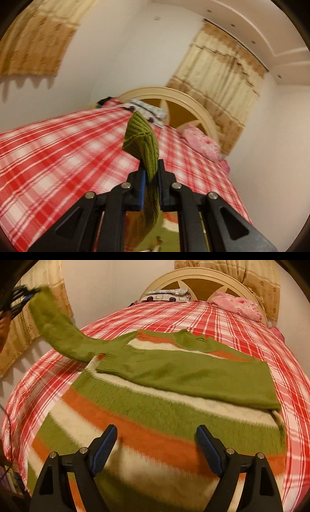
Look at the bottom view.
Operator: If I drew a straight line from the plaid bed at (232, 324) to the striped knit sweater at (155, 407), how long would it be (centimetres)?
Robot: 63.5 cm
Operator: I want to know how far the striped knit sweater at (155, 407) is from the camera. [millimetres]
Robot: 159 mm
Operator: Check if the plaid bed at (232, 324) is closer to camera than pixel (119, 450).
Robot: no
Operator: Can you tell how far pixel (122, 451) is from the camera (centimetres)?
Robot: 12.1 cm
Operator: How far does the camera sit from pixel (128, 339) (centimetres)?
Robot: 31.2 cm
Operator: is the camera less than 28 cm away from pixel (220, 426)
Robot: yes
